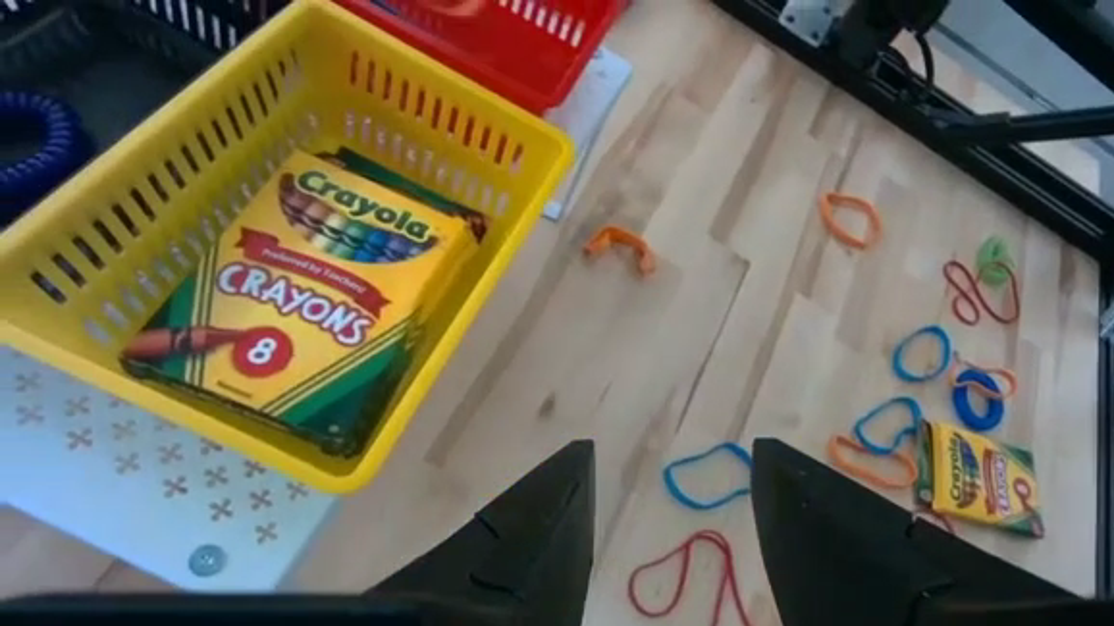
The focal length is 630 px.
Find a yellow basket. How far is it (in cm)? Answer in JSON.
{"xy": [318, 85], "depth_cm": 24.2}
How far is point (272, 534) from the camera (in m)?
0.20
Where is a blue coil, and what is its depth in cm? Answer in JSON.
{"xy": [31, 176], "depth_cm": 21.0}
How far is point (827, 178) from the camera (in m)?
0.58
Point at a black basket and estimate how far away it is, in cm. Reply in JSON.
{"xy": [105, 54], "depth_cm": 25.0}
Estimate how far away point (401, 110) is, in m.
0.25
